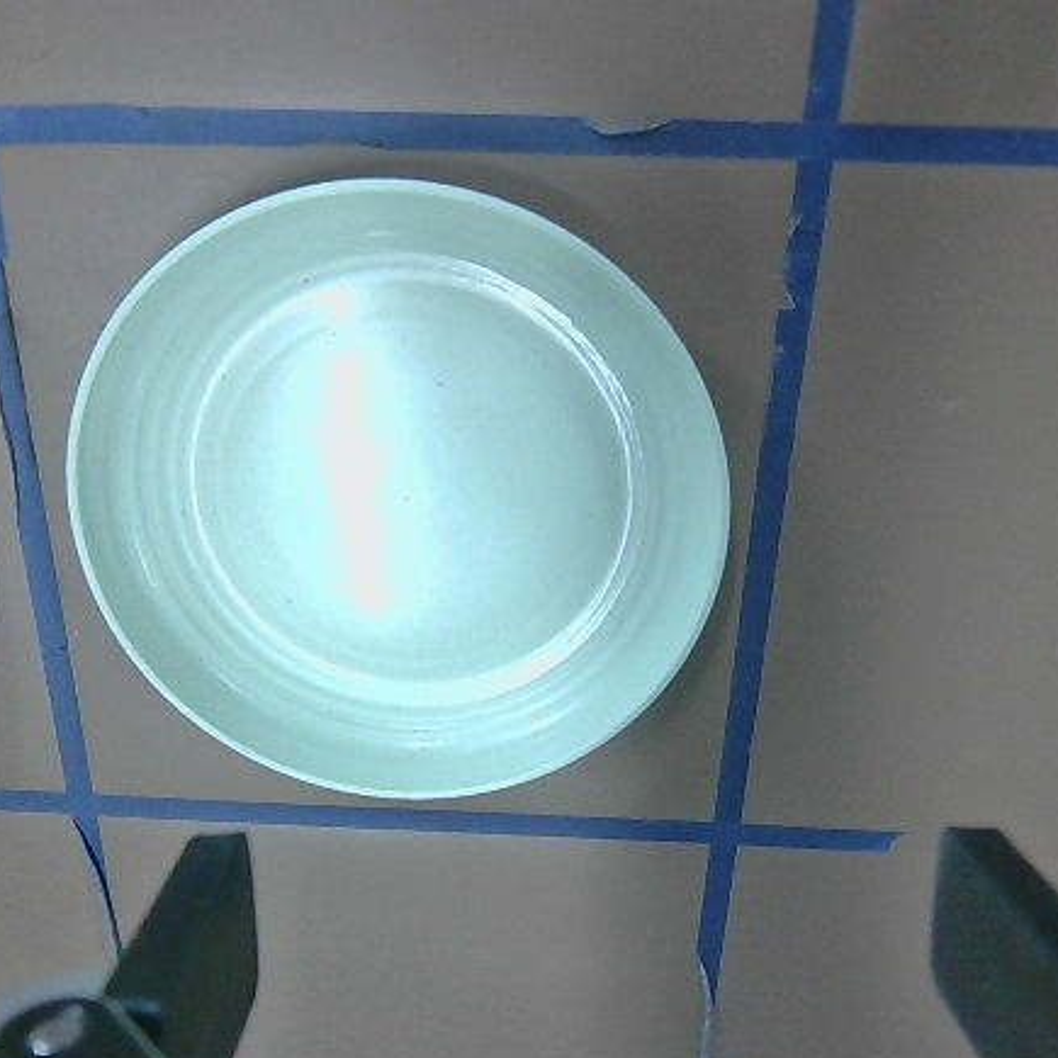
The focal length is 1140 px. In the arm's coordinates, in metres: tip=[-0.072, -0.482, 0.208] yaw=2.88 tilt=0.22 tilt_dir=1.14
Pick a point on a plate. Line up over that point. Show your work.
Plate: pixel (402, 475)
Going straight down, the gripper lands at: (585, 434)
Error right in the image ≈ -0.057 m
Error up in the image ≈ -0.013 m
Image right, in the arm's axes = (cos(yaw), sin(yaw)) = (cos(2.88), sin(2.88)) = (-0.966, 0.259)
Image up, in the arm's axes = (-sin(yaw), cos(yaw)) = (-0.259, -0.966)
Move = error right · image right + error up · image up = -0.057 · (-0.966, 0.259) + (-0.013) · (-0.259, -0.966) = (0.058, -0.002) m
Target = tip + move = (-0.072, -0.482) + (0.058, -0.002) = (-0.014, -0.484) m
Length of the move = √(0.058² + (-0.002)²) = 0.058 m
Lined up to begin with (within 0.02 m)? 0.058 ≥ 0.02, so no
